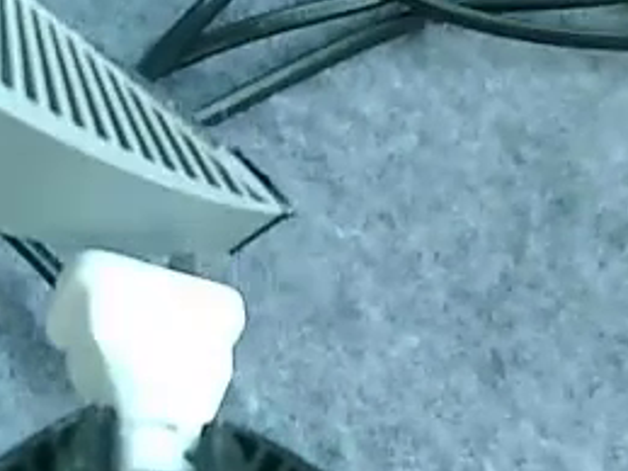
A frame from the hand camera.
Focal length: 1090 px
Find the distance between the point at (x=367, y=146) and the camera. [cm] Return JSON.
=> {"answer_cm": 24}
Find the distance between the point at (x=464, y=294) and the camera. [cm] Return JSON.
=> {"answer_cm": 24}
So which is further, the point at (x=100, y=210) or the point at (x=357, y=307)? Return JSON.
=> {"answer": "point at (x=357, y=307)"}
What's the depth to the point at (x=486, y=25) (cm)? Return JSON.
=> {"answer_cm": 24}
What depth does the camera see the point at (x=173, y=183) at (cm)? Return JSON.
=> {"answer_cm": 13}
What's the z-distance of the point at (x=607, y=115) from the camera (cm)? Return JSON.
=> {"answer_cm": 25}
